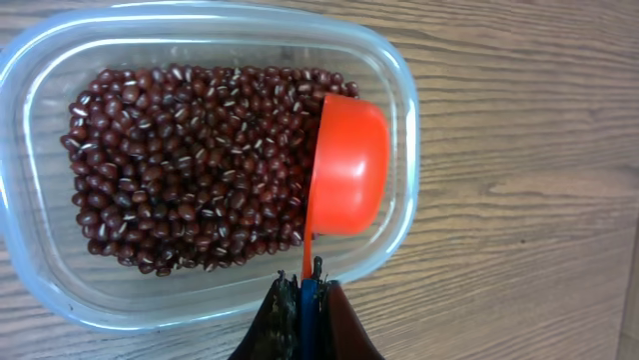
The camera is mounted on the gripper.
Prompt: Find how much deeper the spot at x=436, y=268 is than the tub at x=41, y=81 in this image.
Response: How much farther the spot at x=436, y=268 is than the tub at x=41, y=81 from the camera: 12.2 centimeters.

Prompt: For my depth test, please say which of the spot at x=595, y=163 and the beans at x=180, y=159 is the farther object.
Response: In terms of distance to the camera, between the spot at x=595, y=163 and the beans at x=180, y=159 the larger belongs to the spot at x=595, y=163.

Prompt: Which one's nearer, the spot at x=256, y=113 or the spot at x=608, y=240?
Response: Of the spot at x=256, y=113 and the spot at x=608, y=240, the lower depth value goes to the spot at x=256, y=113.

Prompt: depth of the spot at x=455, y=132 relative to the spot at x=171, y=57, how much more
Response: The range offset of the spot at x=455, y=132 beyond the spot at x=171, y=57 is 8.5 centimeters.

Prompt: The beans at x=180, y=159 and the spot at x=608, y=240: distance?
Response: The estimated distance from the spot at x=608, y=240 to the beans at x=180, y=159 is 46.7 centimeters.

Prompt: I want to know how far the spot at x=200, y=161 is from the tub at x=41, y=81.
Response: From the spot at x=200, y=161 to the tub at x=41, y=81 it is 8.9 centimeters.

